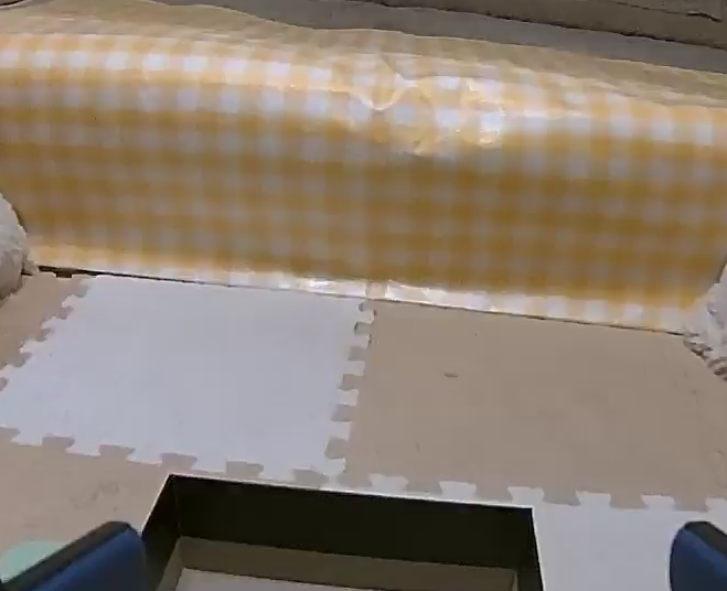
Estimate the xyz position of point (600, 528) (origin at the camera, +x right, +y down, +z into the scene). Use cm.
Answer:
(15.3, 15.2, 50.4)

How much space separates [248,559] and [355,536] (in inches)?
2.56

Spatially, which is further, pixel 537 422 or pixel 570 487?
pixel 537 422

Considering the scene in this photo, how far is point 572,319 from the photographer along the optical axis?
2.586 ft

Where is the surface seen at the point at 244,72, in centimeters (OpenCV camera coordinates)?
(-10.8, -20.1, 71.7)

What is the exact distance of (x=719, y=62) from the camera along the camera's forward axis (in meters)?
1.60

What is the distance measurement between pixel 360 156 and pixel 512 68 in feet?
0.62

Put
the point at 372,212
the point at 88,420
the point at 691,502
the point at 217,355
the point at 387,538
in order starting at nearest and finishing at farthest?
1. the point at 387,538
2. the point at 691,502
3. the point at 88,420
4. the point at 217,355
5. the point at 372,212

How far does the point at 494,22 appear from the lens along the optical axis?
5.478 ft

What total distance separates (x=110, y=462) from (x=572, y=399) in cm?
36.4

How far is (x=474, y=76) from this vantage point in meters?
0.73

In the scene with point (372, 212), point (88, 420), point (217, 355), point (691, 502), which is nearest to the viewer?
point (691, 502)

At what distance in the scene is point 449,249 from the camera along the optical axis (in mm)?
775

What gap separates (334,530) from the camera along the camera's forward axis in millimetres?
430

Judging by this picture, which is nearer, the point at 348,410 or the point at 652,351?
the point at 348,410

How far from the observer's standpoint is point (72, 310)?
0.75 metres

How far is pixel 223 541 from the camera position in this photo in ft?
1.45

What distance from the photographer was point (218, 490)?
16.90 inches

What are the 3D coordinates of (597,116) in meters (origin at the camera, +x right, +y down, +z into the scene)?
(0.206, -0.160, 0.697)

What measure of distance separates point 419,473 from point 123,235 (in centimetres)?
42.8

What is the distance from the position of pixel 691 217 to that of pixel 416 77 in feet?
0.94

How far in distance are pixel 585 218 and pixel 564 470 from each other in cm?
26.8
